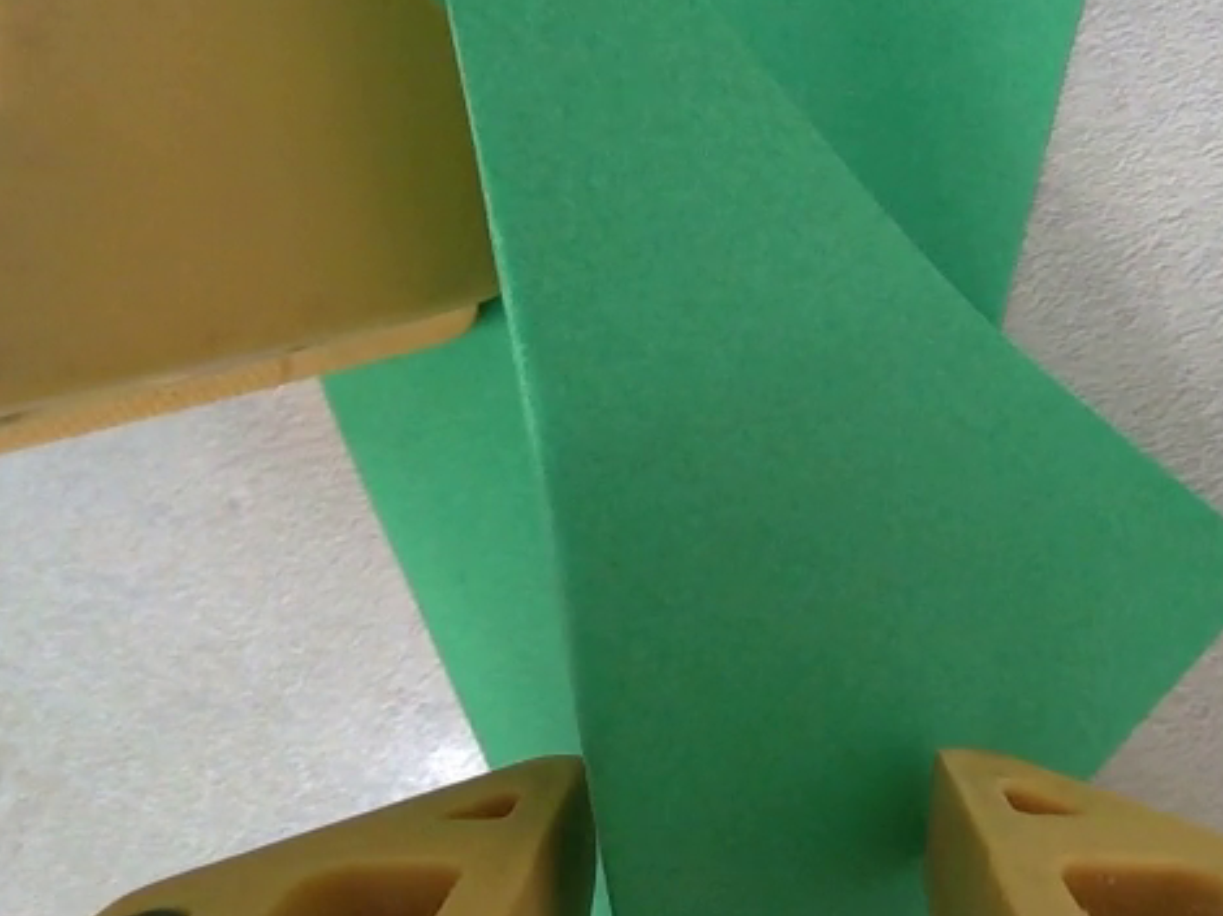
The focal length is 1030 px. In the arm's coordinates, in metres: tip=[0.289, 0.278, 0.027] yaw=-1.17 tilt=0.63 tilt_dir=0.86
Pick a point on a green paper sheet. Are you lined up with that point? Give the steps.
Green paper sheet: at (789, 464)
Going straight down, the gripper lands at: (763, 800)
Offset right in the picture ≈ 0.008 m
Offset up in the picture ≈ 0.029 m
Picture right, in the arm's axes = (cos(yaw), sin(yaw)) = (cos(-1.17), sin(-1.17)) = (0.390, -0.921)
Picture up, in the arm's axes = (-sin(yaw), cos(yaw)) = (0.921, 0.390)
Move = offset right × picture right + offset up × picture up = 0.008 × (0.390, -0.921) + 0.029 × (0.921, 0.390) = (0.030, 0.004) m
New position = tip + move = (0.289, 0.278) + (0.030, 0.004) = (0.319, 0.282) m
Length of the move = √(0.030² + 0.004²) = 0.030 m
Lined up (within 0.02 m)? 0.030 ≥ 0.02, so no
